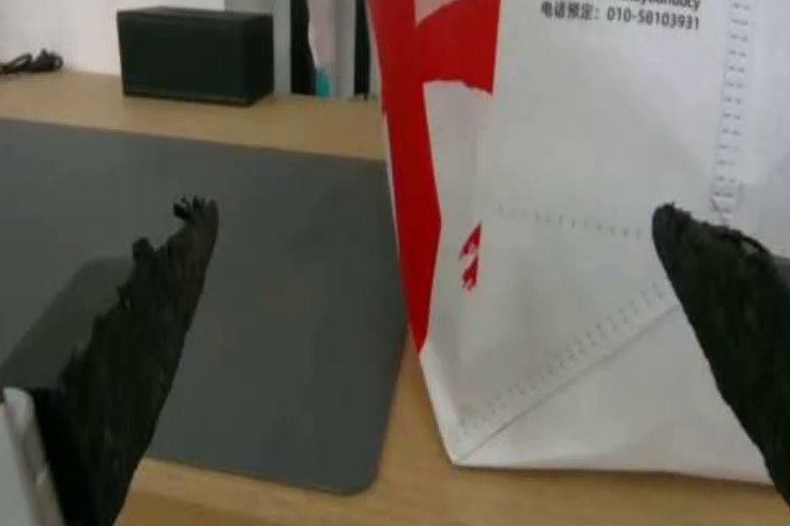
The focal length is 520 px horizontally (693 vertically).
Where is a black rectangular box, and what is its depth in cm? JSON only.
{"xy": [195, 55], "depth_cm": 76.8}
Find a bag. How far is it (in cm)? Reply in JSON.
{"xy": [626, 22], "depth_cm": 19.6}
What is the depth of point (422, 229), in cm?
25.0
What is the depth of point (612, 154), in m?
0.205
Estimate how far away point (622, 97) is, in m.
0.200
